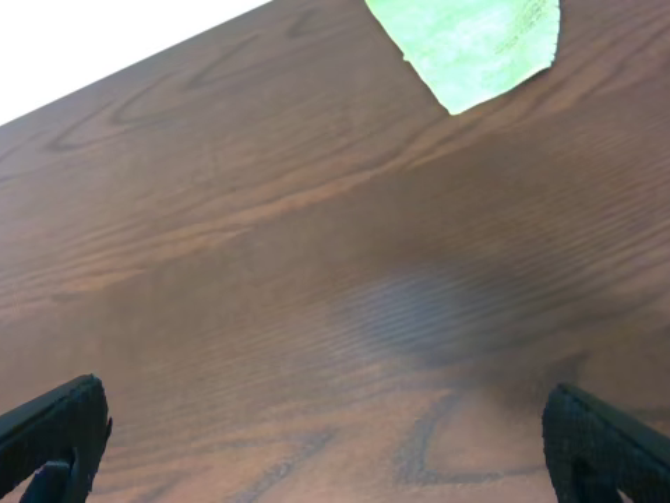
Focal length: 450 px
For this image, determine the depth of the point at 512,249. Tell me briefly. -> The z-distance from the camera to the point at 512,249 is 0.318 m.
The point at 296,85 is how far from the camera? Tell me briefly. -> The depth of the point at 296,85 is 0.477 m.
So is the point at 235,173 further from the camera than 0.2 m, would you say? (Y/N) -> Y
